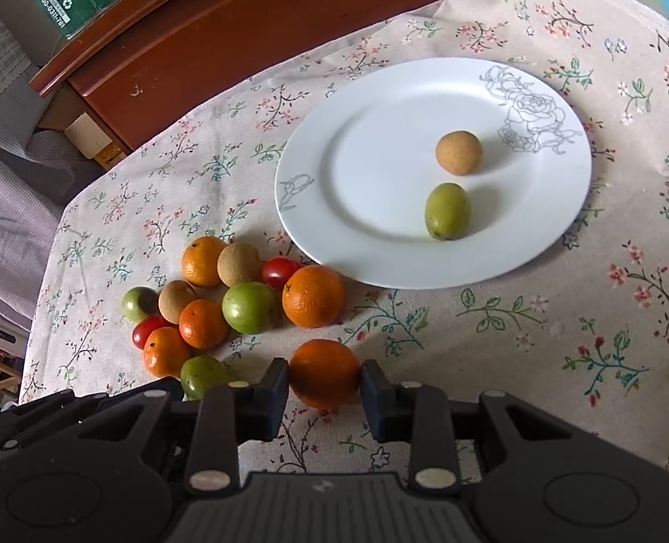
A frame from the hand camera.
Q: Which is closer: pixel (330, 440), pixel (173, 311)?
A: Pixel (330, 440).
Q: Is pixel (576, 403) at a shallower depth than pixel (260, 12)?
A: Yes.
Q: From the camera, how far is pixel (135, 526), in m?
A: Approx. 0.041 m.
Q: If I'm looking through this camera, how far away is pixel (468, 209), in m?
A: Approx. 0.186 m.
